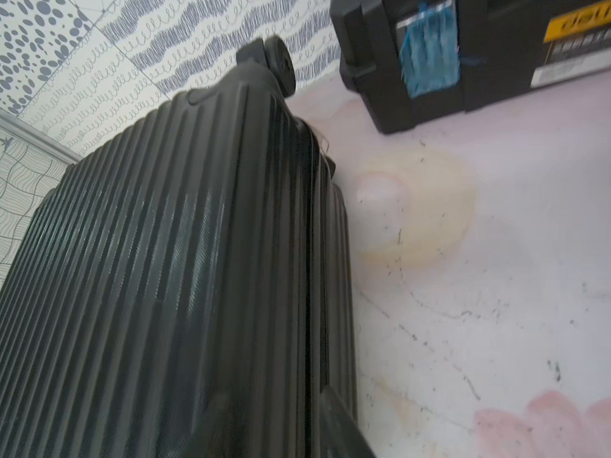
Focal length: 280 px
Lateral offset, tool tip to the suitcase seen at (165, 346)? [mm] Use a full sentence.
To be in line with the suitcase seen at (165, 346), the fingertips should slide 46 millimeters to the left.
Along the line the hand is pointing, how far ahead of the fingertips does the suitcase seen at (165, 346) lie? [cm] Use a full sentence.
The along-axis distance from the fingertips to the suitcase seen at (165, 346) works out to 2.6 centimeters.
